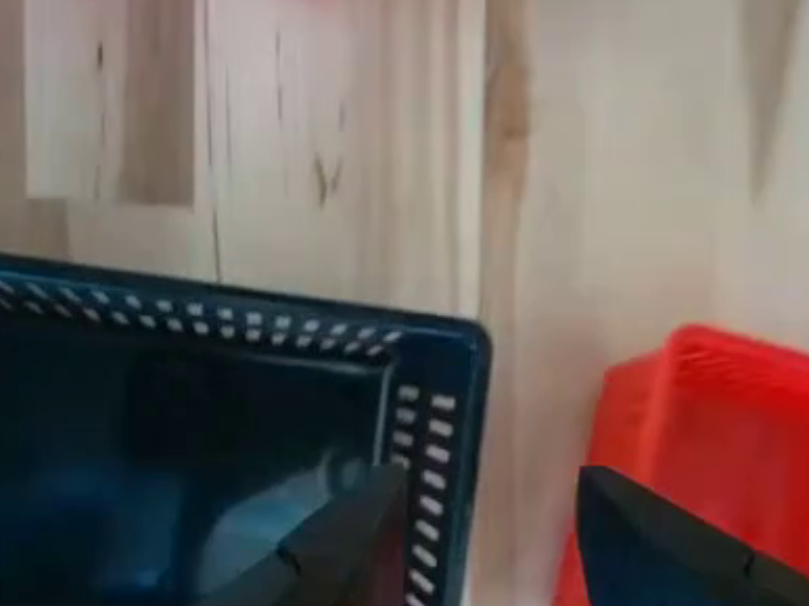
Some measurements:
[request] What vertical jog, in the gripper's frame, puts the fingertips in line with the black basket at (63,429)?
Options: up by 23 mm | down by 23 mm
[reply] down by 23 mm
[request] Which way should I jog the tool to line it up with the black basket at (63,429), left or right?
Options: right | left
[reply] left
